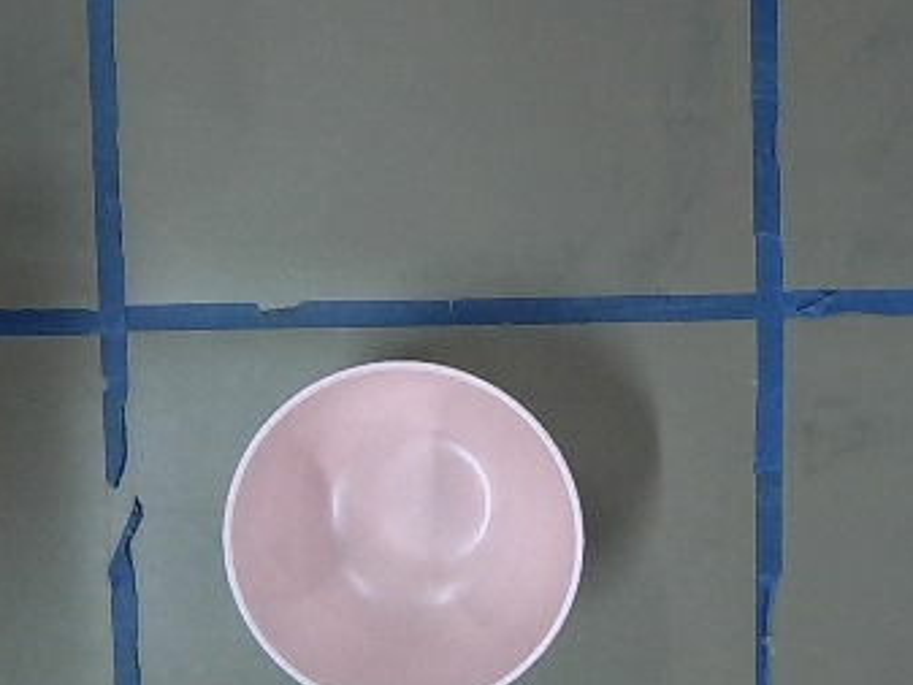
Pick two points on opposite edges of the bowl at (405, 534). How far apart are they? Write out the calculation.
True span: about 11.9 cm
Edges: (223, 538), (583, 538)
Span in the image = 583 - 223 = 360 px
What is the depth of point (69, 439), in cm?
46.7
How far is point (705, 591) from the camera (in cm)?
46.9
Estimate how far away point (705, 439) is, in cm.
46.5
